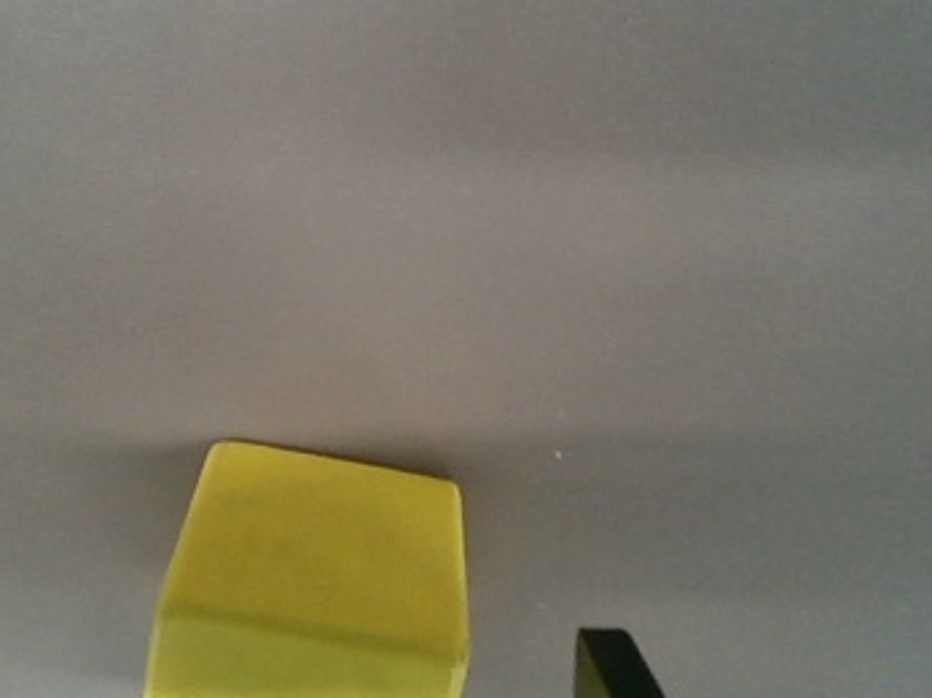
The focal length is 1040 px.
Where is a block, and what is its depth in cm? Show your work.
Location: (310, 653)
Edge pixels: (154, 626), (464, 680)
Span in the image = √((464 - 154)² + (680 - 626)²) = 315 px
Actual span ≈ 4.8 cm
Depth = focal length · actual span / span in the image = 1040 · 4.8 / 315 = 15.8 cm
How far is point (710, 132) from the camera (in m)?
0.174
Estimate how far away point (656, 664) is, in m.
0.217
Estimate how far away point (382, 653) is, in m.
0.160
